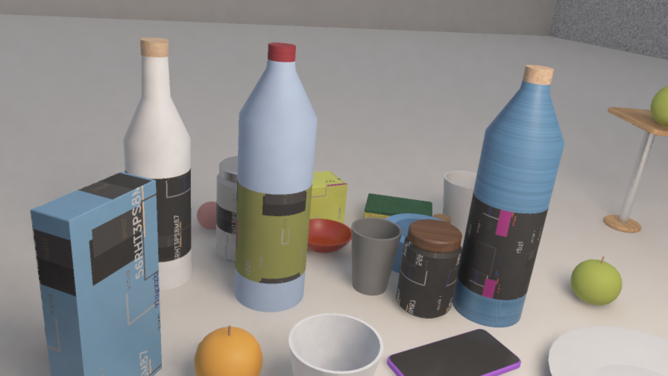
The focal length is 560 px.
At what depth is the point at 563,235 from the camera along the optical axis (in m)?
0.96

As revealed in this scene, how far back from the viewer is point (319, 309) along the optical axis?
0.69m

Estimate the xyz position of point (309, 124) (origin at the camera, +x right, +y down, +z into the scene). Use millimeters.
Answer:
(-27, -68, 607)

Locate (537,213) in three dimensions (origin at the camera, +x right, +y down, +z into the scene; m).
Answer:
(0.232, 0.029, 0.636)

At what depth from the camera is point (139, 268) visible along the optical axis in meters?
0.50

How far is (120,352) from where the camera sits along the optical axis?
49.9 centimetres

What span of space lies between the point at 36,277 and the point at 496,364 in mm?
564

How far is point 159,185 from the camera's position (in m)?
0.65

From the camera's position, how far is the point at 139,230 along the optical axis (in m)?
0.49

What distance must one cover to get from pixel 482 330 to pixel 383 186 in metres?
0.47

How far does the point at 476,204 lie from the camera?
662 millimetres

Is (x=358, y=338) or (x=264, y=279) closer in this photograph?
(x=358, y=338)

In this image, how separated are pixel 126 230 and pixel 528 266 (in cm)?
45.6

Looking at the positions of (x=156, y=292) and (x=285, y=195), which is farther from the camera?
(x=285, y=195)

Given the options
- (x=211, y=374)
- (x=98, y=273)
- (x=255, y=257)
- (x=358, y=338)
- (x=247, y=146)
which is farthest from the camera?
(x=255, y=257)

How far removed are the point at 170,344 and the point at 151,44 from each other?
12.84 inches

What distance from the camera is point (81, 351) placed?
0.45 metres
